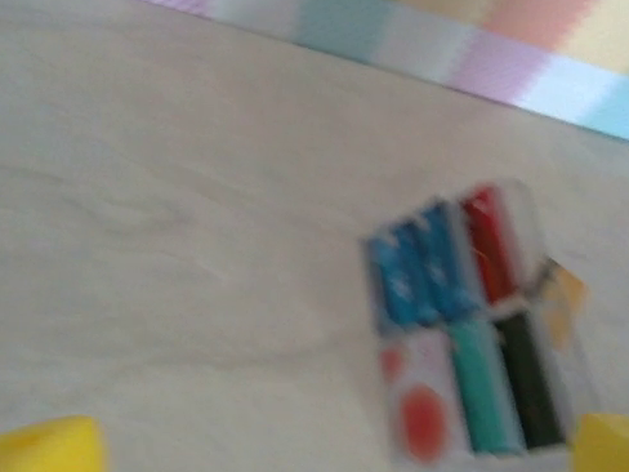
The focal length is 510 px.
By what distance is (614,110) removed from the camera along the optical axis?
22.64 inches

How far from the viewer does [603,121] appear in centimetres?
59.1

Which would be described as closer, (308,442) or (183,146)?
(308,442)

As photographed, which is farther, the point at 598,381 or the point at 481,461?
the point at 598,381

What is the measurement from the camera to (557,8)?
48.0 cm

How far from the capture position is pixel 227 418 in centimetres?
34.5

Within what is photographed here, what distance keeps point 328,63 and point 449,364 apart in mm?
344

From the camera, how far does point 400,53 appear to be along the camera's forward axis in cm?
54.3

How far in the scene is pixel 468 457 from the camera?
12.17 inches

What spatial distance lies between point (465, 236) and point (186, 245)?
21.4 cm

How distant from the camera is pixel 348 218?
0.45 meters

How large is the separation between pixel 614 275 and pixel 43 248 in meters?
0.51

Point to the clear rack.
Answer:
[474,328]

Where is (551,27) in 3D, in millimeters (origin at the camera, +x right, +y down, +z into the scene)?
(235, -207, 498)

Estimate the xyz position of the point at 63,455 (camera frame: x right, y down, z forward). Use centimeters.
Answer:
(-4.1, 3.6, 8.2)

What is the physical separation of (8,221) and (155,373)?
0.520 ft

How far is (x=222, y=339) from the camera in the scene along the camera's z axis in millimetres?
371

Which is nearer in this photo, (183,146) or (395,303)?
(395,303)
